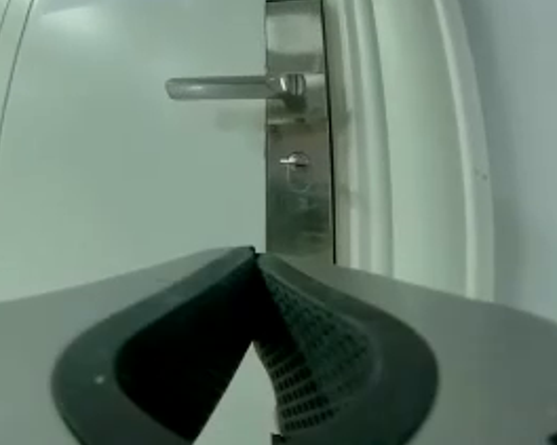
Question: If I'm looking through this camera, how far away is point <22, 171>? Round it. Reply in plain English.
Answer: The camera is 39 centimetres from point <22, 171>.

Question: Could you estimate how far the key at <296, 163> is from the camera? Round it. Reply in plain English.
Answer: Approximately 32 centimetres.

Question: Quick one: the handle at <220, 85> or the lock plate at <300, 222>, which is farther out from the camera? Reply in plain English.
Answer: The lock plate, I'd say.

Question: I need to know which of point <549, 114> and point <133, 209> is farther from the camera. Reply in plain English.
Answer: Point <133, 209> is the more distant one.

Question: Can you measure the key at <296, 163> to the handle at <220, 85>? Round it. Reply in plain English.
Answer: The distance is about 11 centimetres.

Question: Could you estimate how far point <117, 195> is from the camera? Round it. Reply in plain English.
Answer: Estimated at 37 centimetres.

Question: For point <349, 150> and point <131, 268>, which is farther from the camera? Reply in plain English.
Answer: Point <131, 268> sits farther back.

